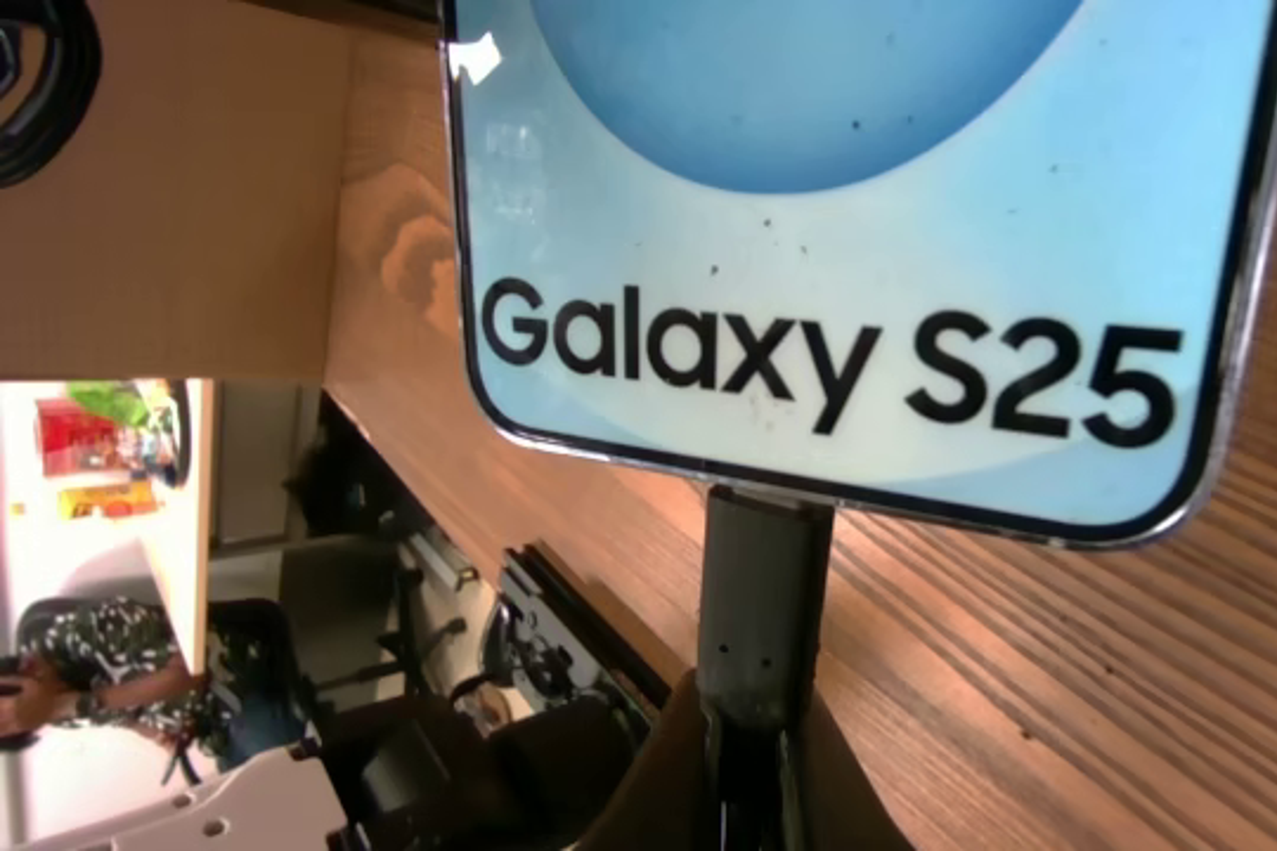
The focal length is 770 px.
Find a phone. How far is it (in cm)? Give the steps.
Pixel: (864, 228)
Edge pixels: (459, 273), (1261, 273)
Span in the image = 1261 - 459 = 802 px
True span ≈ 6.6 cm
Distance = focal length * true span / span in the image = 770 * 6.6 / 802 = 6.3 cm
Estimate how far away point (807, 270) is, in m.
0.060
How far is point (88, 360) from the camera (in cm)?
61.5
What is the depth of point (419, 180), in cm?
57.2
